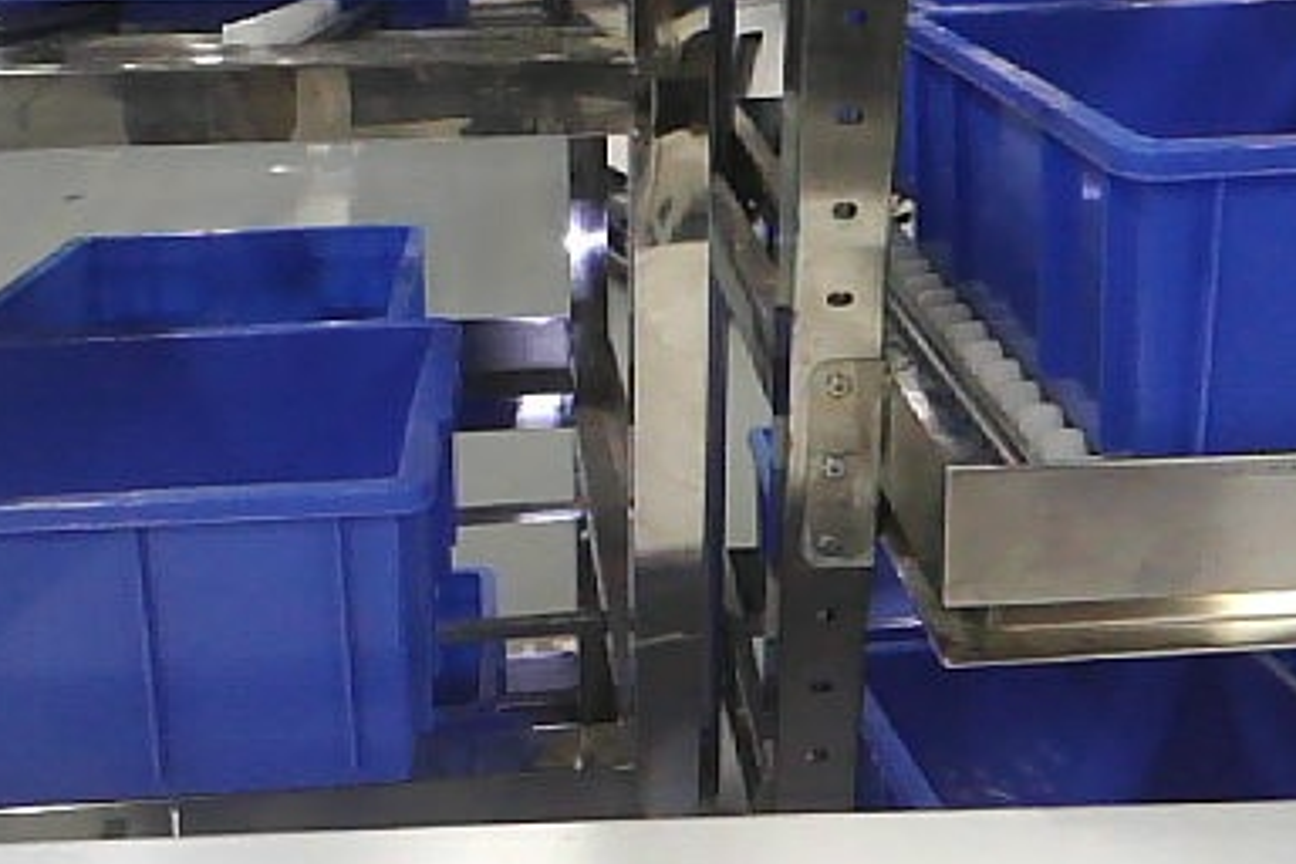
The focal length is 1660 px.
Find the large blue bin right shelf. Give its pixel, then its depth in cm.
(1284, 214), 74.8 cm
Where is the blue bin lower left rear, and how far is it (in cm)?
(204, 278), 156.7 cm
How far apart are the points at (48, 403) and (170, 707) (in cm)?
36.8
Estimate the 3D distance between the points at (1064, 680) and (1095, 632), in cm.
61.7
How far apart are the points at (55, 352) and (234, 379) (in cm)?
12.4
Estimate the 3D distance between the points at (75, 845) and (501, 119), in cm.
39.2
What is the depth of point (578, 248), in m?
1.687
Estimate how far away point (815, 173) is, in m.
0.818
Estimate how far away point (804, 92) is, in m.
0.803
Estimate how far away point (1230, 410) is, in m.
0.771
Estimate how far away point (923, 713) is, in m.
1.392
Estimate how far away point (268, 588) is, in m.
0.858
